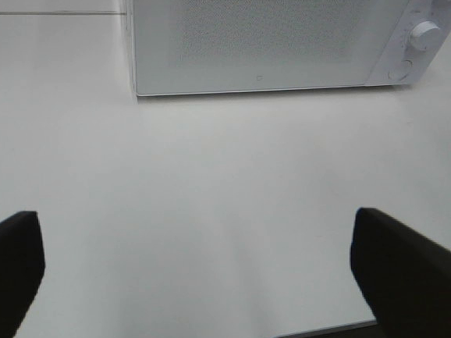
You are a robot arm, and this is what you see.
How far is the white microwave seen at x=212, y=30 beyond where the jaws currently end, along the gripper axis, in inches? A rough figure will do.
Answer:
15
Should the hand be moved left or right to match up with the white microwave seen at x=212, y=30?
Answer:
right
